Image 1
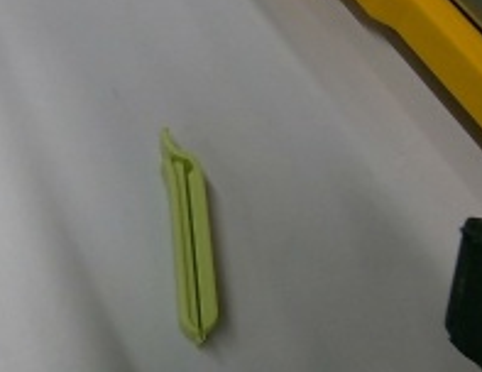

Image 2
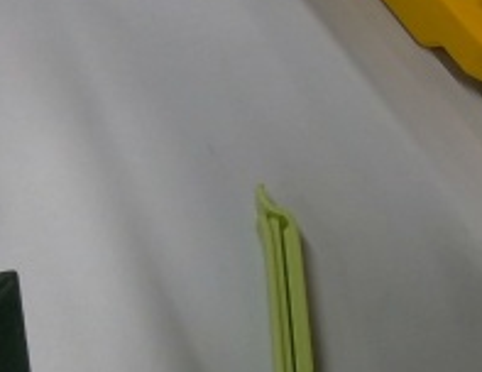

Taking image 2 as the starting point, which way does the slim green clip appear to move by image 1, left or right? left
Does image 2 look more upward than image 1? yes
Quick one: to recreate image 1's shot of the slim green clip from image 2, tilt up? no
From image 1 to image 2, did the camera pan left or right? left
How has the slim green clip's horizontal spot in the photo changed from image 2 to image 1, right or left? left
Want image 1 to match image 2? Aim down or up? up
